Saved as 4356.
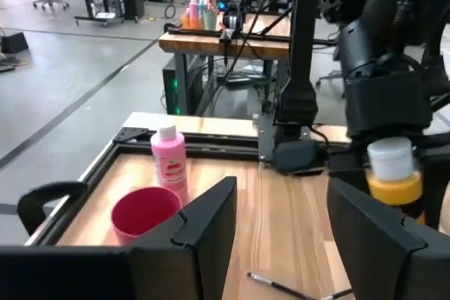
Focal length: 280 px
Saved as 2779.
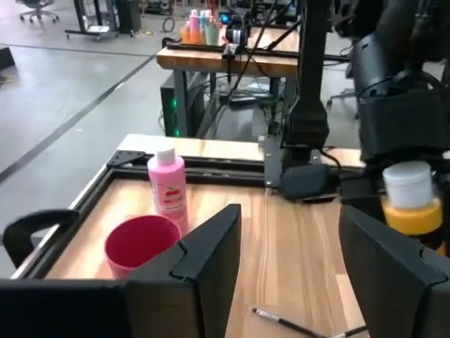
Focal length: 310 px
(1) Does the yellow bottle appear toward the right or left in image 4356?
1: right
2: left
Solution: 1: right
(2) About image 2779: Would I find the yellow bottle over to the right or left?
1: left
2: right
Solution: 2: right
